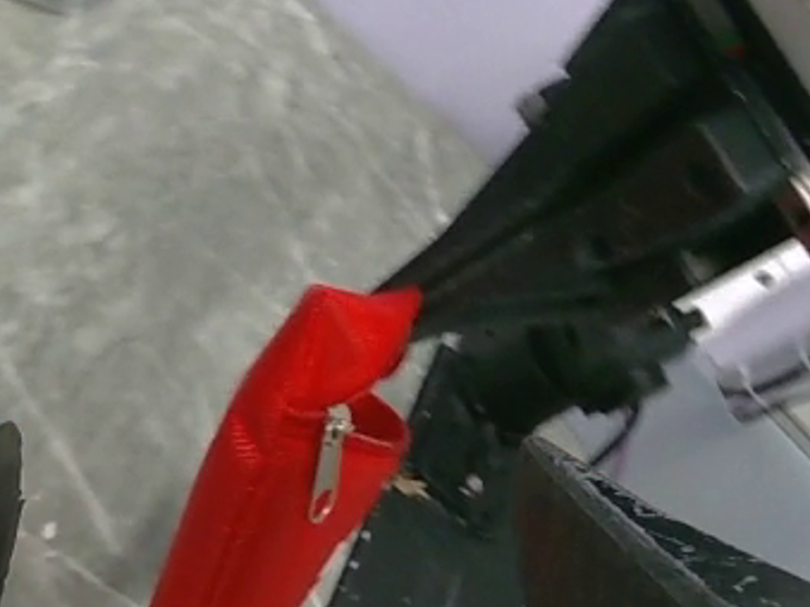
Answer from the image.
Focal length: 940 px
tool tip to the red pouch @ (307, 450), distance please 1.5in
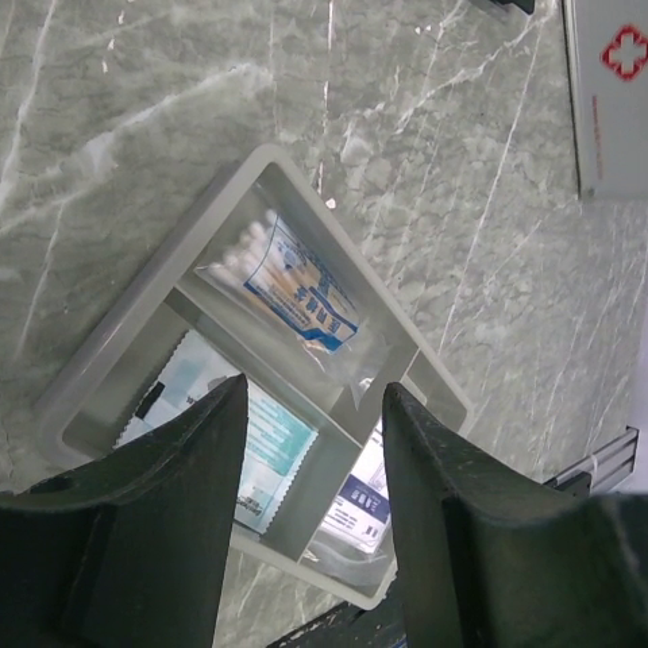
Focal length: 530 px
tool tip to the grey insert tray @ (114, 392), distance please 4.3in
